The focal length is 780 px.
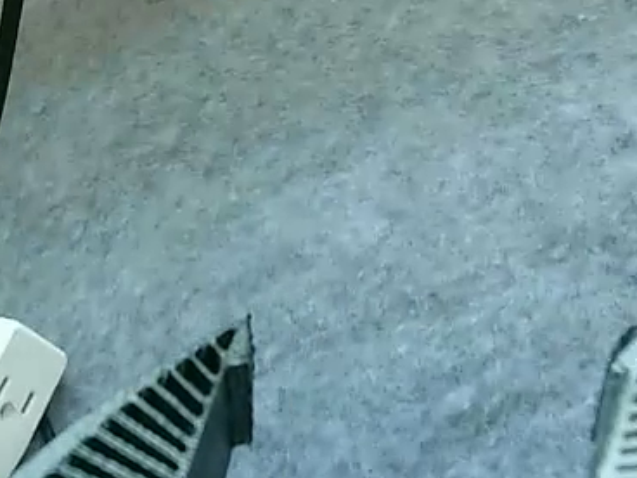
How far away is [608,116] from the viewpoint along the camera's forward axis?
253 millimetres

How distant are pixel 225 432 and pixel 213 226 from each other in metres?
0.164

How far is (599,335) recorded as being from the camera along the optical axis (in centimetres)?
21.3

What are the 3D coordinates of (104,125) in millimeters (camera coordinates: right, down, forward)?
(-90, -48, 326)

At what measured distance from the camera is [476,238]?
0.241 m

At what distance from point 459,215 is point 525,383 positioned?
0.195 feet

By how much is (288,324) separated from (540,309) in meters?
0.074

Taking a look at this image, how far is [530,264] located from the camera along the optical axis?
0.230 meters

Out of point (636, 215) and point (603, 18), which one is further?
point (603, 18)

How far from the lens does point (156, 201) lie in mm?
290

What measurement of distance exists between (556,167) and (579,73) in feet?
0.136

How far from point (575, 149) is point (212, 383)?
17.7cm

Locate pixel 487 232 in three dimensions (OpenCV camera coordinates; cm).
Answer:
(5.1, -0.2, 24.1)

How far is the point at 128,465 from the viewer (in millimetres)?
93

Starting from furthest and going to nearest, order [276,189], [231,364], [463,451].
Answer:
[276,189], [463,451], [231,364]

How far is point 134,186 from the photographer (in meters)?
0.298

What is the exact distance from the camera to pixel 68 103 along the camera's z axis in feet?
1.127

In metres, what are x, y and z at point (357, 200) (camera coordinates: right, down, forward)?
(0.013, -0.013, 0.263)

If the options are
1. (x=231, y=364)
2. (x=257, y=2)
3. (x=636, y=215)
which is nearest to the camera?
(x=231, y=364)

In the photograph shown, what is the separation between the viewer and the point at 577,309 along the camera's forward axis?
0.218 m

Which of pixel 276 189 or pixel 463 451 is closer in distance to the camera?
pixel 463 451

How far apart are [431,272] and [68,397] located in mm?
122
